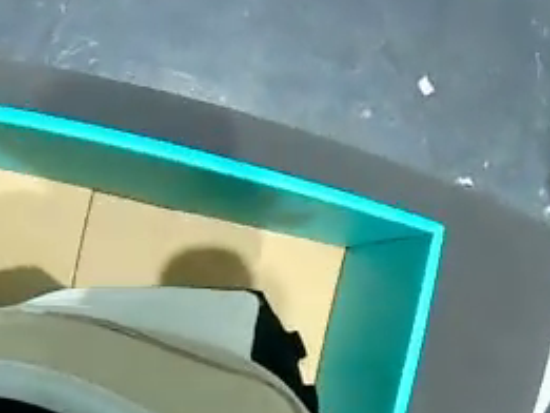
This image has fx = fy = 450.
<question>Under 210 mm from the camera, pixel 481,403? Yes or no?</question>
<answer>no</answer>
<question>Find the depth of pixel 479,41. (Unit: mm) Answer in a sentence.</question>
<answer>From the lens, pixel 479,41 is about 1409 mm away.</answer>
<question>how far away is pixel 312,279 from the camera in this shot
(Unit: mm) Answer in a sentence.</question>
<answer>Pixel 312,279 appears at a camera distance of 362 mm.</answer>
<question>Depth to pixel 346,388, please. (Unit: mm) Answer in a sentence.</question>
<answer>Seen from the camera, pixel 346,388 lies at a depth of 296 mm.</answer>
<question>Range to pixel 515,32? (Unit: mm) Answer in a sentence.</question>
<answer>Pixel 515,32 is at a depth of 1461 mm.</answer>
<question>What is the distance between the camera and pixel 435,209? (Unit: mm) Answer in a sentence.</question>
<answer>Looking through the camera, pixel 435,209 is about 407 mm away.</answer>
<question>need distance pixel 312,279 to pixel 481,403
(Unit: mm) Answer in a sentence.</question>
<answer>The distance separating pixel 312,279 and pixel 481,403 is roughly 236 mm.</answer>
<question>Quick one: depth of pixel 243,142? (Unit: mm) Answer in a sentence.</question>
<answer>Measured from the camera, pixel 243,142 is 369 mm away.</answer>
